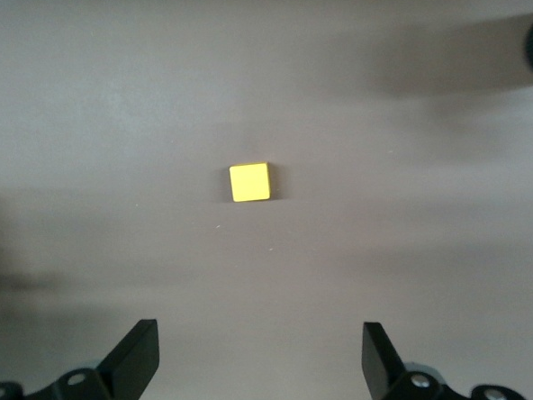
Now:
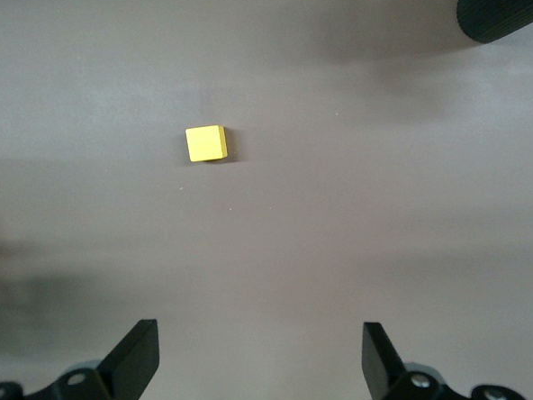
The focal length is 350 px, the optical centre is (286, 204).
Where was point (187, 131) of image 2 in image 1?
[232, 168]
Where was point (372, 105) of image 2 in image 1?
[428, 143]
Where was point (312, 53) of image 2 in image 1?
[367, 86]
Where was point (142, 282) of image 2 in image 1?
[172, 323]
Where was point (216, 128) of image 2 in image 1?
[263, 167]
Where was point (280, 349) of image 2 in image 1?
[318, 395]
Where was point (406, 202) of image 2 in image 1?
[459, 245]
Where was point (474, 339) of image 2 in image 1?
[525, 390]
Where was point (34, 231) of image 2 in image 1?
[57, 267]
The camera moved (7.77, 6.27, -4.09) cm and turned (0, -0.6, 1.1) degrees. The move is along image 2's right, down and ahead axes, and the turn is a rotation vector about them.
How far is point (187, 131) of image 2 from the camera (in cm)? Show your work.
Same point in image 1: (232, 168)
Lens distortion: small
With the camera's turn undone = (232, 168) rotated by (0, 0.6, -1.1) degrees = (235, 169)
Disparity in x = 235 - 187 = 48 px
Pixels from centre = 235 - 286 = -51 px
Depth = (focal length · move right - pixels from centre · move ahead) / disparity = (350 · 7.77 - (-51) · (-4.09)) / 48 = (2719.5 - 208.59) / 48 = 2510.91 / 48 = 52.3 cm
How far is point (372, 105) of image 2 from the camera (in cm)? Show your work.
Same point in image 1: (428, 143)
Lens distortion: small
With the camera's turn undone = (428, 143) rotated by (0, 0.6, -1.1) degrees = (431, 140)
Disparity in x = 431 - 372 = 59 px
Pixels from centre = 431 - 286 = 145 px
Depth = (focal length · move right - pixels from centre · move ahead) / disparity = (350 · 7.77 - 145 · (-4.09)) / 59 = (2719.5 - (-593.05)) / 59 = 3312.55 / 59 = 56.1 cm
